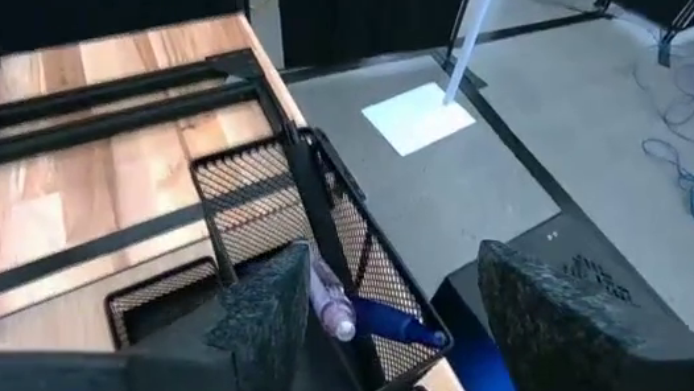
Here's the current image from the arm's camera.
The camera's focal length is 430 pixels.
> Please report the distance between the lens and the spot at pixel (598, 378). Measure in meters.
Maybe 0.063 meters.
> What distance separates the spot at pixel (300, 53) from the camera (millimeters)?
It's 1530 millimeters away.
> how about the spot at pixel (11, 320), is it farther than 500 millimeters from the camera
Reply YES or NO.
NO.
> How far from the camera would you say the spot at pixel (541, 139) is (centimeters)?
It's about 155.3 centimeters away.
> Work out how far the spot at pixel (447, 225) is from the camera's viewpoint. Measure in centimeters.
Its depth is about 130.5 centimeters.
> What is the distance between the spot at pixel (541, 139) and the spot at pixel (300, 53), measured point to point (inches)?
Straight line: 37.0 inches.
